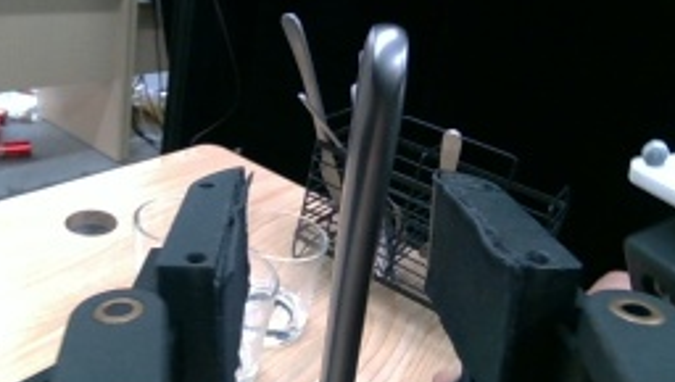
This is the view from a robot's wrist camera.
Input: What's the camera depth reading for the utensil handle at [362, 212] (mm)? Roughly is fine. Spell it out.
Output: Seventy-three millimetres.
Input: Quick check: how far is the spot at [135, 338] from the spot at [17, 14] (mm)? Roughly is fine. Spell it out.
Output: One thousand eight hundred forty-two millimetres.
Input: How do the spot at [17, 14] and the spot at [639, 272] compare, which is closer to the camera?
Output: The spot at [639, 272].
Input: Measure the straight-line distance from the utensil handle at [362, 212] to the spot at [578, 343]. (Unit: mm) Roughly is fine. Spell it out.
Output: Thirty-two millimetres.
